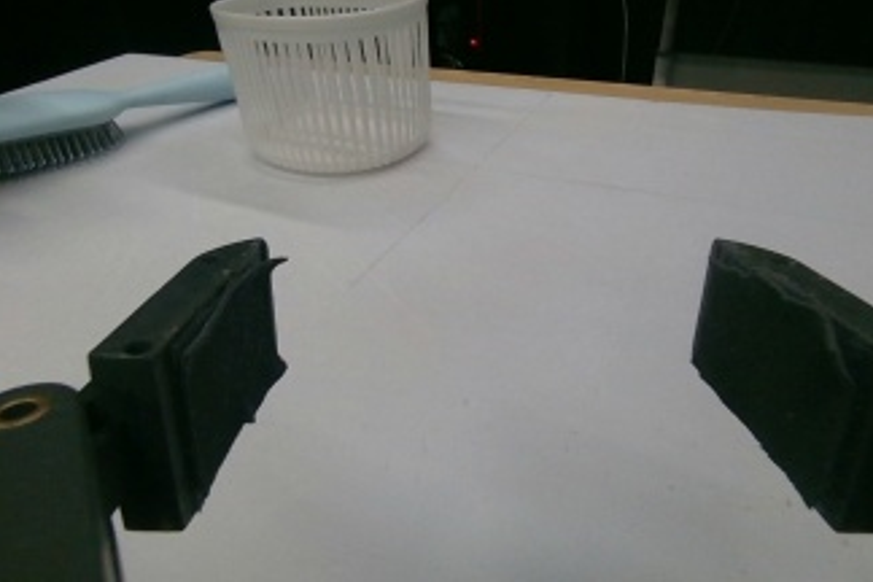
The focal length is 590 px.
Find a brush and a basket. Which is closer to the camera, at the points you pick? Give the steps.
Brush: pixel (17, 133), depth ≈ 36.5 cm
Basket: pixel (321, 41), depth ≈ 30.6 cm
Compare the depths: 30.6 < 36.5
Closer: basket
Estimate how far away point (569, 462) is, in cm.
17.8
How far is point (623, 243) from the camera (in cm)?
27.5
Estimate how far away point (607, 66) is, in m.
1.694
